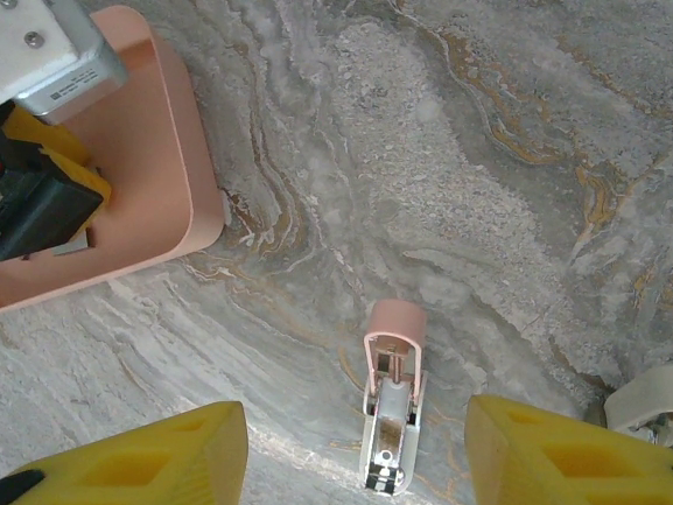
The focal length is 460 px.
the spot at [19, 236] camera depth (cm) = 22.1
viewer distance to the spot at [359, 479] (cm) = 23.5
est. distance the stapler at pixel [393, 399] to the spot at [595, 55] (cm) = 19.0
the stapler at pixel [393, 399] depth value (cm) = 21.0
